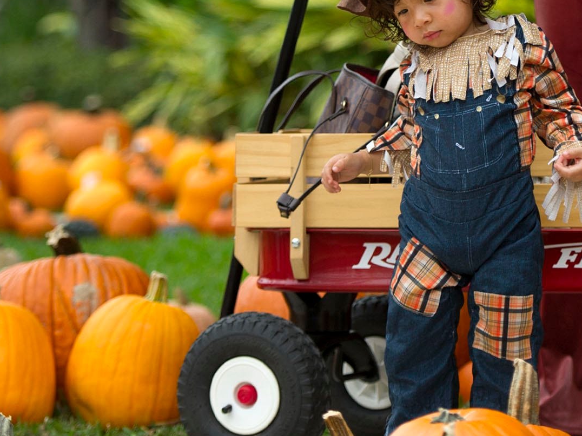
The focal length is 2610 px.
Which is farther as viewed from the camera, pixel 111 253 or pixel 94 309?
pixel 111 253

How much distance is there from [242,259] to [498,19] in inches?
42.3

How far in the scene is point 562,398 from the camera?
6850 mm

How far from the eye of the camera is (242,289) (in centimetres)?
818

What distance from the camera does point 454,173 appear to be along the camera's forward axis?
218 inches

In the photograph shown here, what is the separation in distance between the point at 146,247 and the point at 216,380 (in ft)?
22.2

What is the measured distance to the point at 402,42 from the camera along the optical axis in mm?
6042

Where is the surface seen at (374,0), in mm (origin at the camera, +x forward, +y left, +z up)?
(5810, -185, 485)

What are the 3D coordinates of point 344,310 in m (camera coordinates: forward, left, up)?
(7.03, -0.14, -0.25)

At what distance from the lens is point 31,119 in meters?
20.8

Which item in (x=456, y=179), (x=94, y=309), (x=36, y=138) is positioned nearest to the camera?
(x=456, y=179)

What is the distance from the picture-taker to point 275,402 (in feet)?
20.4

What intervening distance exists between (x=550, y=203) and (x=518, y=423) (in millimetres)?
910

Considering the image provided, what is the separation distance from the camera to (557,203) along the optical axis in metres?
5.58

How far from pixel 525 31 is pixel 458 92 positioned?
0.21 metres

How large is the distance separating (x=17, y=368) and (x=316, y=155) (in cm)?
145

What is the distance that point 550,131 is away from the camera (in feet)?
18.1

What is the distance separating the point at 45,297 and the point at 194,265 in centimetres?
386

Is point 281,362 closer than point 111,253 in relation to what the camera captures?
Yes

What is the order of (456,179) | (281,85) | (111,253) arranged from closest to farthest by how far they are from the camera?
(456,179)
(281,85)
(111,253)

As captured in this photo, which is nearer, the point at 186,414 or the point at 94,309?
the point at 186,414

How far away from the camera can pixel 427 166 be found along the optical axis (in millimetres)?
5617

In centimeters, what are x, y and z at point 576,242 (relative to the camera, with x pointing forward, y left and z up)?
(600, -66, -6)
